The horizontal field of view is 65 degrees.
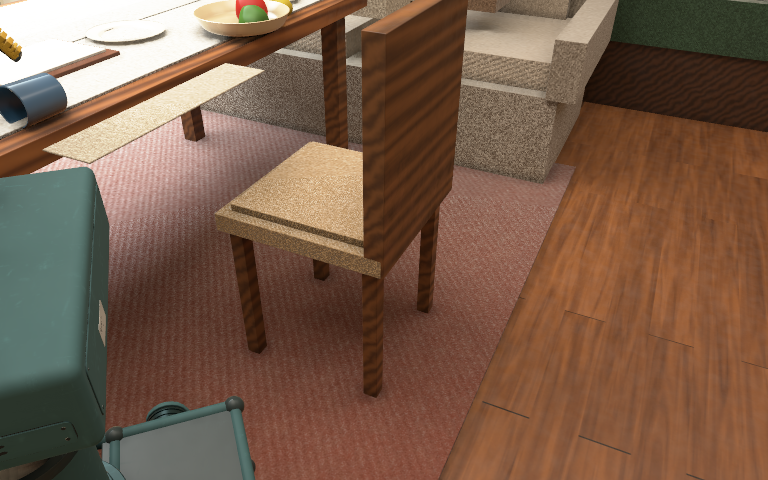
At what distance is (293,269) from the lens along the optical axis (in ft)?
6.891

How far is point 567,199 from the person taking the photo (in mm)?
2549

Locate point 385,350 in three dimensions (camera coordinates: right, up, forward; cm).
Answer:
(0.4, -32.7, 178.3)

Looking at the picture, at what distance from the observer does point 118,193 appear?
2.514 meters

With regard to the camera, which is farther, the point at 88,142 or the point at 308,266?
the point at 308,266

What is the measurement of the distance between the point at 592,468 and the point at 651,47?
2465 mm

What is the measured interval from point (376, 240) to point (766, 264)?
1.657 metres

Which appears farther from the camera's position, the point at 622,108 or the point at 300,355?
the point at 622,108

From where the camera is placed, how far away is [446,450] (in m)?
1.501

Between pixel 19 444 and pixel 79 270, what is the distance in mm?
167

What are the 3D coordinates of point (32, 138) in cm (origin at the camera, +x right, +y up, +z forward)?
(-69.8, 20.2, 119.5)

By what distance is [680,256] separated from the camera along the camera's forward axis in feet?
7.283

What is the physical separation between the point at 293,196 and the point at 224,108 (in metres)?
1.852

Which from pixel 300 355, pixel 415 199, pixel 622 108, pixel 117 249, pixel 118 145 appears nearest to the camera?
pixel 118 145

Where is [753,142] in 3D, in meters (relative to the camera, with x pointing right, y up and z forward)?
(1.861, 0.491, 3.031)

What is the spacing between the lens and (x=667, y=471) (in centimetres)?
147.9

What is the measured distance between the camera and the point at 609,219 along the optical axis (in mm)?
2423

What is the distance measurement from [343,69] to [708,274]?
156.7 cm

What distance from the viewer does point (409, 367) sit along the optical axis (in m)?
1.728

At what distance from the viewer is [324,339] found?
181.8cm

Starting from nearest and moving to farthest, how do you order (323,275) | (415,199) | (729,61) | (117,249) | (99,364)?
(99,364) < (415,199) < (323,275) < (117,249) < (729,61)

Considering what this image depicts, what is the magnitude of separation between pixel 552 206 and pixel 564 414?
1.062m
